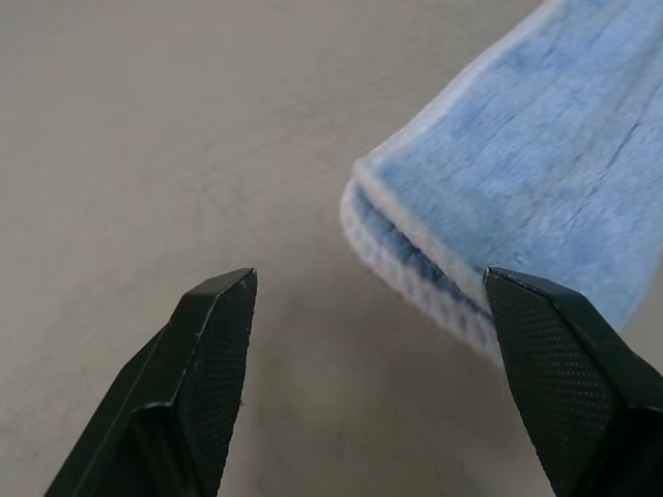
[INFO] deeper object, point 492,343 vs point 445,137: point 445,137
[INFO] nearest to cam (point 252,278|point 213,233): point 252,278
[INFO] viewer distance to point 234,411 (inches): 3.3
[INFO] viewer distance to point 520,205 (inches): 5.0
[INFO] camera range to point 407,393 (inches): 4.4
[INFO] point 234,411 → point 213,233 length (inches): 3.5
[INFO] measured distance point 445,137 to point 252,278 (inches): 3.3
